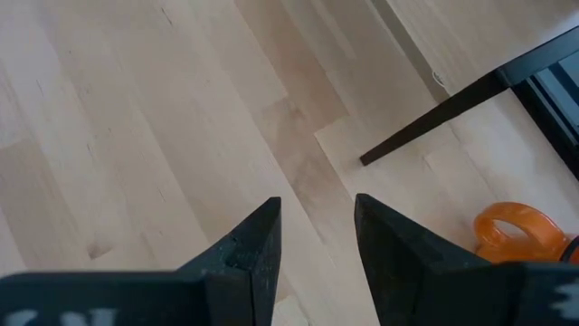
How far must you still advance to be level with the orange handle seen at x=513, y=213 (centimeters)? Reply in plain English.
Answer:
The remaining forward travel before the fingers are even with the orange handle seen at x=513, y=213 is 12.2 cm.
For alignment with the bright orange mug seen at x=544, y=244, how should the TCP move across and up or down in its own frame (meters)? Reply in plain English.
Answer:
To line the gripper up with the bright orange mug seen at x=544, y=244 in its own frame, it should move 0.197 m right and 0.090 m down.
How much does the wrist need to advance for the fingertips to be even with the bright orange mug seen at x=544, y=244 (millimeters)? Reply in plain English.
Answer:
To be level with the bright orange mug seen at x=544, y=244, the gripper must still advance 103 mm.
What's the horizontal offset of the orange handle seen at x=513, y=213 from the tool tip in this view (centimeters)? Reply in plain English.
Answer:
With respect to the gripper tips, the lateral displacement of the orange handle seen at x=513, y=213 is 18.0 cm right.
